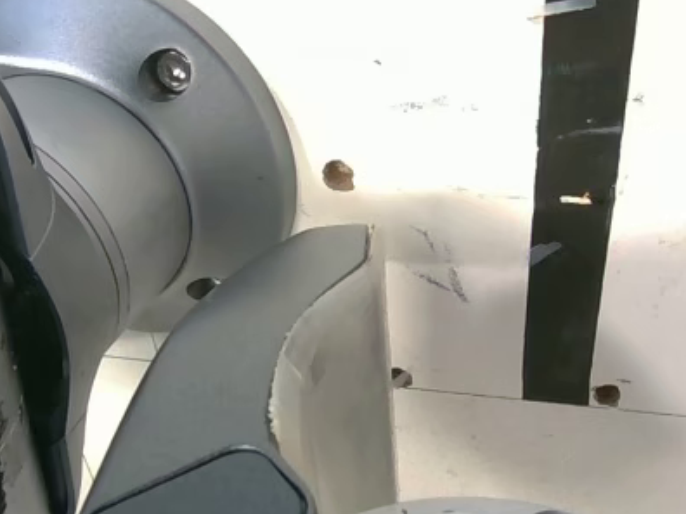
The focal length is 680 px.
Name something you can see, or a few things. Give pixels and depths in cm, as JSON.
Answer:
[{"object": "straight black tape strip", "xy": [584, 141], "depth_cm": 16.7}]

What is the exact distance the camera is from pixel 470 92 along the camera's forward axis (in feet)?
0.55

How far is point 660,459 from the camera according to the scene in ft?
0.68

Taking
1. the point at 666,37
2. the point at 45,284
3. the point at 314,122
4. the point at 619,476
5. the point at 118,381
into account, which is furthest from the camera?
the point at 118,381

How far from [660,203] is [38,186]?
142 millimetres

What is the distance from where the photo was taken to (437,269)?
196 millimetres

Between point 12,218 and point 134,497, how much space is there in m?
0.06

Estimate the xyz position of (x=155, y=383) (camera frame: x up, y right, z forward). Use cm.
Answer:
(-1.6, -2.4, 8.5)

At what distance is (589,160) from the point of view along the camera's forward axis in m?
0.17

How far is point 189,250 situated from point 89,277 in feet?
0.17

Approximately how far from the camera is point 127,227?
0.16 metres

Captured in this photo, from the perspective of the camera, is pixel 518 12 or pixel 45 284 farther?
pixel 518 12

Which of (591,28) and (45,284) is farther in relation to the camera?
(591,28)

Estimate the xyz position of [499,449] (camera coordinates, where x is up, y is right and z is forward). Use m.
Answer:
(-0.065, 0.053, 0.223)

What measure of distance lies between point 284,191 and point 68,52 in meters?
0.06

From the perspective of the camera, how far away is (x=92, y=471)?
0.29 metres

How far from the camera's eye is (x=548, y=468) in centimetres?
22.2

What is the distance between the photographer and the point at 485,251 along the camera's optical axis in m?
0.19
